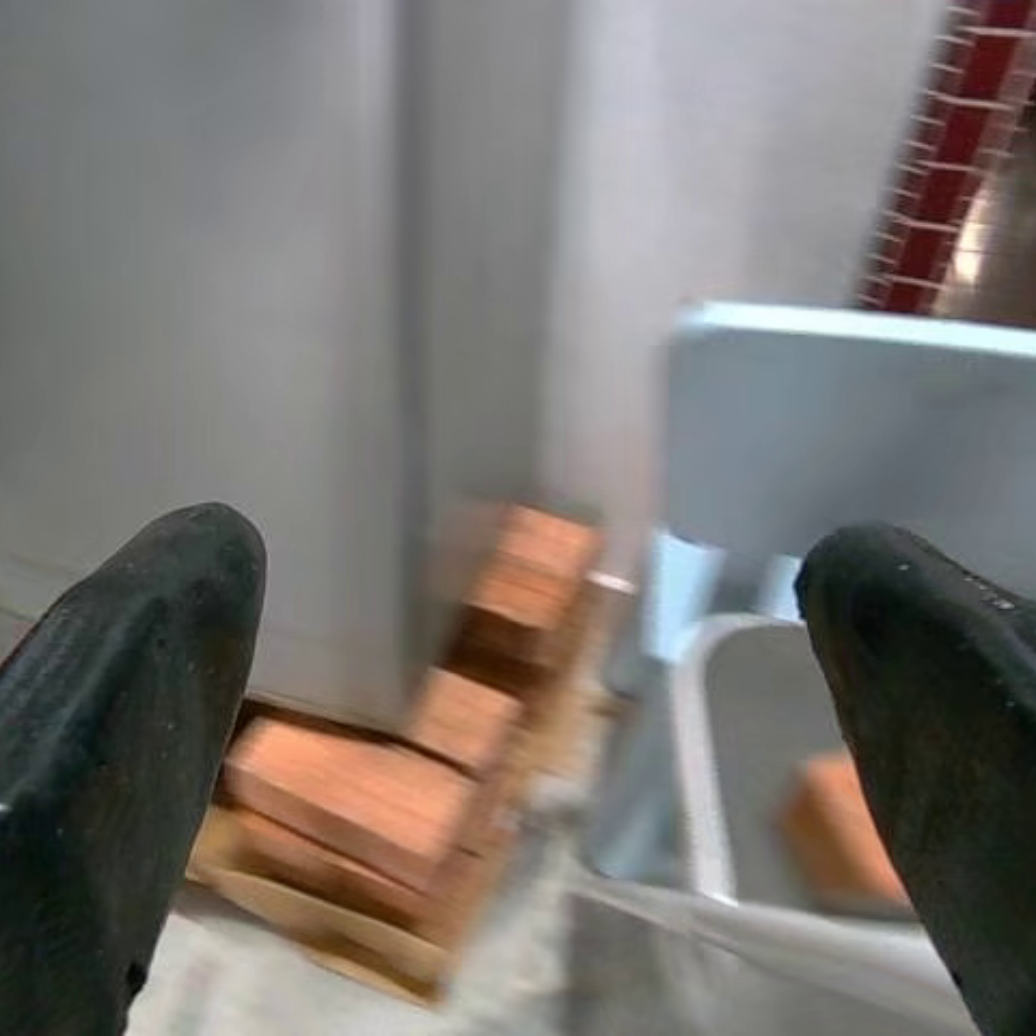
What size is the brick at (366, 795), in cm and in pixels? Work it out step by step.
Physical size ≈ 21.0 cm
Edges: (243, 736), (457, 839)
Size in pixels = √((457 − 243)² + (839 − 736)²) = 237 px
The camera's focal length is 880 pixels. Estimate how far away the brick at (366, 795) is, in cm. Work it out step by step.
Depth = focal length × physical size ÷ size in pixels = 880 × 21.0 ÷ 237 = 78.0 cm
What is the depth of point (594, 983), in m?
0.78
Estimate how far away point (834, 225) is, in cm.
78.2
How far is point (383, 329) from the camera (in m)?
0.54
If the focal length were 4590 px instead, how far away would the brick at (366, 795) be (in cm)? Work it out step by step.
Depth = focal length × physical size ÷ size in pixels = 4590 × 21.0 ÷ 237 = 406.7 cm
